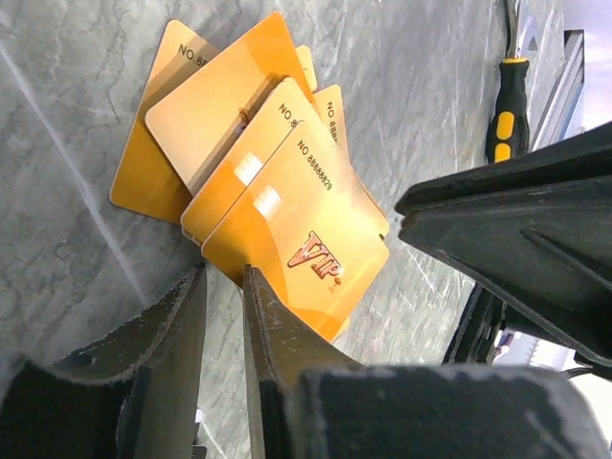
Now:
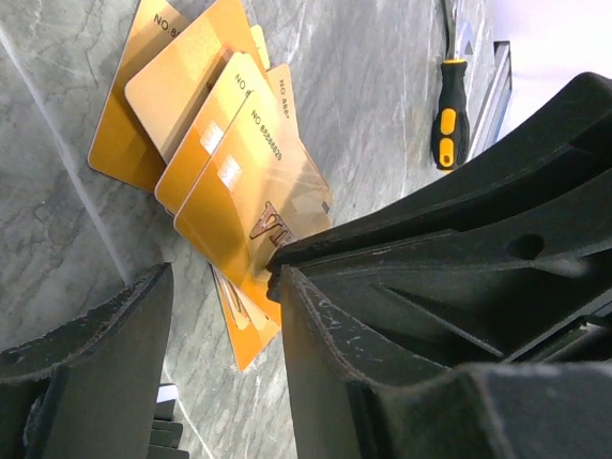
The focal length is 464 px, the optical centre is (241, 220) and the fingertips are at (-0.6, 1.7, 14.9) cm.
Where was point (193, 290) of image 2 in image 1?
[219, 316]
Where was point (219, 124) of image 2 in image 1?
[258, 155]
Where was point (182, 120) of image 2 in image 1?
[215, 152]
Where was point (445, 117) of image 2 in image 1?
[502, 121]
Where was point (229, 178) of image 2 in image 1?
[267, 207]
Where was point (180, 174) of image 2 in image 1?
[209, 204]
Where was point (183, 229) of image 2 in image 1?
[211, 257]
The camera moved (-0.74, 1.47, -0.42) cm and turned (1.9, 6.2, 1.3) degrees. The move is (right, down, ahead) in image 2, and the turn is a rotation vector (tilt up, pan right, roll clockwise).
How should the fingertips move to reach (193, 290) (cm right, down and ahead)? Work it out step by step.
In image 1: (219, 316)
Lens distortion: small
With the camera's turn undone = (219, 316) rotated by (-1.9, -6.2, -1.3) degrees = (170, 334)
Parallax in y = 334 − 290 = 44 px
Pixels from centre = 334 − 220 = 114 px
Depth = (focal length × move down − pixels from centre × move ahead) / parallax = (464 × 1.47 − 114 × (-0.42)) / 44 = (682.08 − (-47.88)) / 44 = 729.96 / 44 = 16.6 cm
Right of the camera = (x − centre x) × depth / focal length = (193 − 241) × 16.6 / 464 = -1.7 cm
Down from the camera = (y − centre y) × depth / focal length = (290 − 220) × 16.6 / 464 = 2.5 cm
From the fingertips = (right, down, depth) − fingertips = (-1.7, 2.5, 16.6) − (-0.6, 1.7, 14.9) = (-1.1, 0.8, 1.7) cm
Would closing now pinch that exact spot? maybe
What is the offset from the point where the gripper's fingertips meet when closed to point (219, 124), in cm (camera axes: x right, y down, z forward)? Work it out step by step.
In image 1: (258, 155)
Lens distortion: small
With the camera's turn undone = (258, 155) rotated by (-1.9, -6.2, -1.3) degrees = (206, 171)
Parallax in y = 171 − 124 = 47 px
Pixels from centre = 171 − 220 = -49 px
Depth = (focal length × move down − pixels from centre × move ahead) / parallax = (464 × 1.47 − (-49) × (-0.42)) / 47 = (682.08 − 20.58) / 47 = 661.5 / 47 = 14.1 cm
Right of the camera = (x − centre x) × depth / focal length = (219 − 241) × 14.1 / 464 = -0.7 cm
Down from the camera = (y − centre y) × depth / focal length = (124 − 220) × 14.1 / 464 = -2.9 cm
From the fingertips = (right, down, depth) − fingertips = (-0.7, -2.9, 14.1) − (-0.6, 1.7, 14.9) = (-0.1, -4.6, -0.8) cm
Would closing now pinch that exact spot? no
